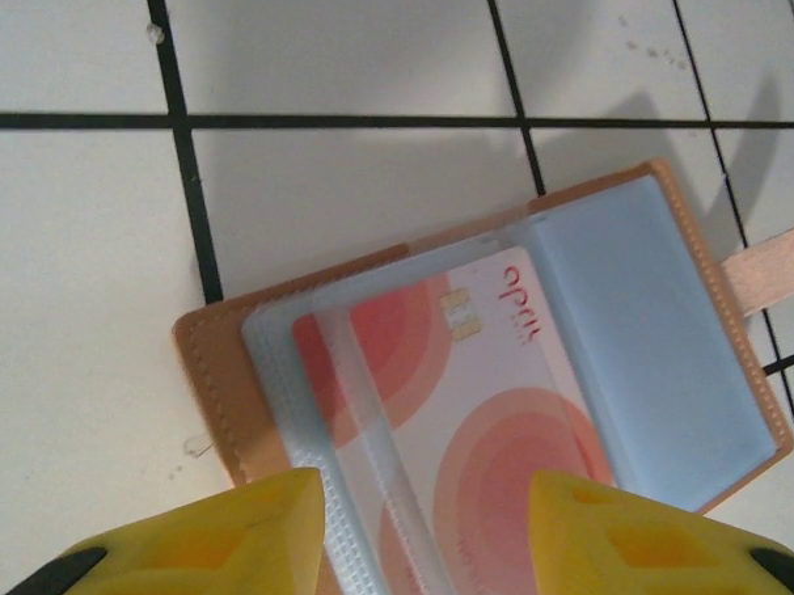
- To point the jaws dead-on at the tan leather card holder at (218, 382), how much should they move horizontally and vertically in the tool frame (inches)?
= 1.6 to the left, 0.6 up
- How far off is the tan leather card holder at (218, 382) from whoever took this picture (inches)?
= 3.9
